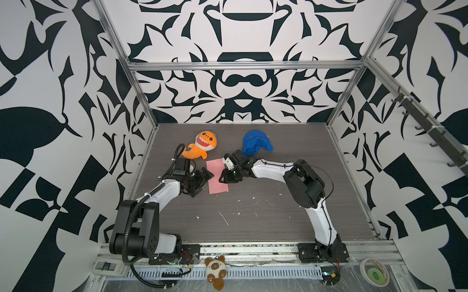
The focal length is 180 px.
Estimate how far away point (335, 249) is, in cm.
65.2
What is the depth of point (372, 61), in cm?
90.0
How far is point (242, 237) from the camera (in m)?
0.804
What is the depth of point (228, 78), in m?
1.038
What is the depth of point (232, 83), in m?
1.062
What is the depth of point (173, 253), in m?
0.638
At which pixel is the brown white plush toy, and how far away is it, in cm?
(216, 268), 69.6 cm
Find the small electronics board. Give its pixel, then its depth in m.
(331, 276), 0.713 m
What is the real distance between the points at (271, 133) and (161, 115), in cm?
74.4
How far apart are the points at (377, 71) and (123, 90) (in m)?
1.244
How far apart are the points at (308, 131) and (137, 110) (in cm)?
108.6
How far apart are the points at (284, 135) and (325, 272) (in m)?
0.755
